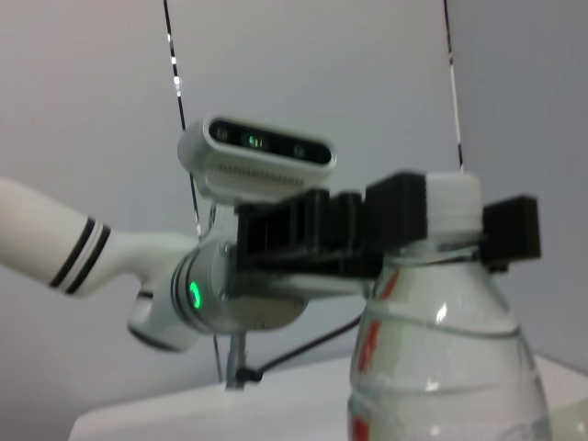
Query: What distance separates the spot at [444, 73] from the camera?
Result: 85.7 cm.
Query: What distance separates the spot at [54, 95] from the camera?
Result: 74.0 cm.
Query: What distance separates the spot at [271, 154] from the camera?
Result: 32.0 cm.
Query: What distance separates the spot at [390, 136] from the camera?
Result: 84.3 cm.
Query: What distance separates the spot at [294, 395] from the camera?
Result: 71.0 cm.
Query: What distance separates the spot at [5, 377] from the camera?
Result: 74.0 cm.
